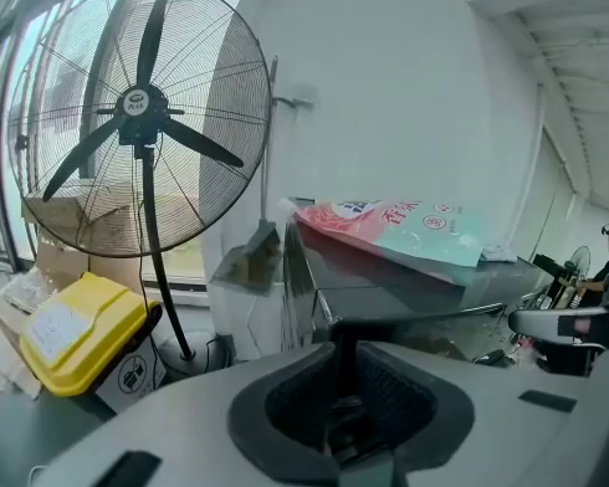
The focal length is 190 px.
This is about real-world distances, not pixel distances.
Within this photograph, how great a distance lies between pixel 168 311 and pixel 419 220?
869 millimetres

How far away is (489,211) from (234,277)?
171.3cm

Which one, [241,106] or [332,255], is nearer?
[332,255]

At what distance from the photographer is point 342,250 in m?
0.22

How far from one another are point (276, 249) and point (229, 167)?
0.38 metres

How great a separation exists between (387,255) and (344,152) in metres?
0.69

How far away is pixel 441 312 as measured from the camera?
0.12 meters

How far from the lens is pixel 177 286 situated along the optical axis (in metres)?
1.24

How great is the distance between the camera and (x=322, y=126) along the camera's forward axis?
69.8 centimetres

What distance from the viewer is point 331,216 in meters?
0.24

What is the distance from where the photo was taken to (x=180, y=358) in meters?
0.77

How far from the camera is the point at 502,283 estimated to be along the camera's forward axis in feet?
0.53

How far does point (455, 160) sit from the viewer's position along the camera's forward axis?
2.686 feet

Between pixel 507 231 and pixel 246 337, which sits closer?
pixel 246 337

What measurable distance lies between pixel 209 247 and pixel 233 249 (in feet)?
0.34

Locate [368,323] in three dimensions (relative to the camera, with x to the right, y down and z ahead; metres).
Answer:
(0.041, 0.054, 0.113)

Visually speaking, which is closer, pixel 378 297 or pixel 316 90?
pixel 378 297

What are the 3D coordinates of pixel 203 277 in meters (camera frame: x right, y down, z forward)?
(-0.731, 0.235, 1.294)

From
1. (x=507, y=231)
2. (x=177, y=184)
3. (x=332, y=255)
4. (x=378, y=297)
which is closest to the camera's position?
(x=378, y=297)

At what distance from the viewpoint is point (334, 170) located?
2.535ft

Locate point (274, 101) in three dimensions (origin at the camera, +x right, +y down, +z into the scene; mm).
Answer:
(-130, -529, 622)

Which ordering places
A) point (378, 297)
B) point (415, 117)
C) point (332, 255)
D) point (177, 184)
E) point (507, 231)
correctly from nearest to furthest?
point (378, 297)
point (332, 255)
point (177, 184)
point (415, 117)
point (507, 231)

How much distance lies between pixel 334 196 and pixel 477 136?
1020 millimetres
